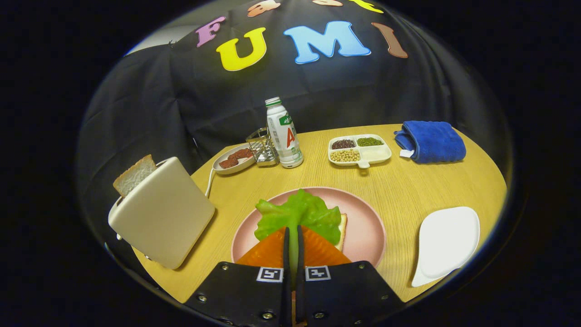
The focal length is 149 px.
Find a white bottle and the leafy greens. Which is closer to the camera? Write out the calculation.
White bottle: pixel (283, 134), depth ~ 34.7 cm
Leafy greens: pixel (299, 213), depth ~ 15.9 cm
Depths: 15.9 < 34.7
Closer: leafy greens
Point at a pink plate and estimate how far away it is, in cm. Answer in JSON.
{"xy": [373, 227], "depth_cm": 16.1}
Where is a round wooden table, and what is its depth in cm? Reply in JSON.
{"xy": [408, 186], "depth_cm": 22.4}
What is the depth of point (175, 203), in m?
0.20
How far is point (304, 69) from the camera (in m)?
0.55
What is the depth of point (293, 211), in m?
0.16
